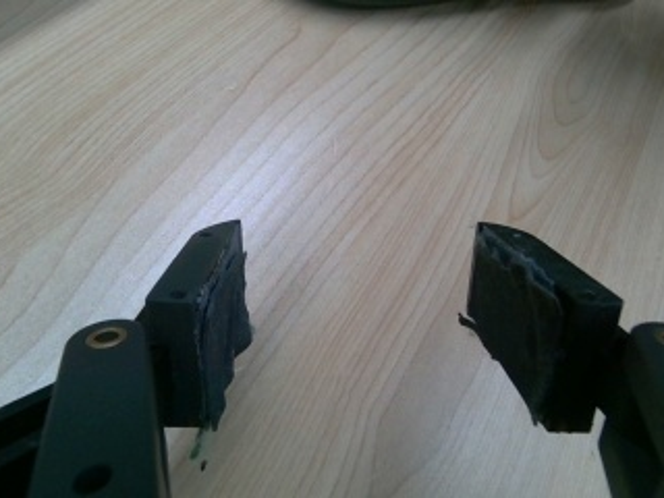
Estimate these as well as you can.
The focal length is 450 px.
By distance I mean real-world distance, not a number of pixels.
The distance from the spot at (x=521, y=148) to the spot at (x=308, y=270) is 129 mm.
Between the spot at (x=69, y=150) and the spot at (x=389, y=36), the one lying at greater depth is the spot at (x=389, y=36).
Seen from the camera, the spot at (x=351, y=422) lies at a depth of 143 mm.
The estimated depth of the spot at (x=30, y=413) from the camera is 63 mm.
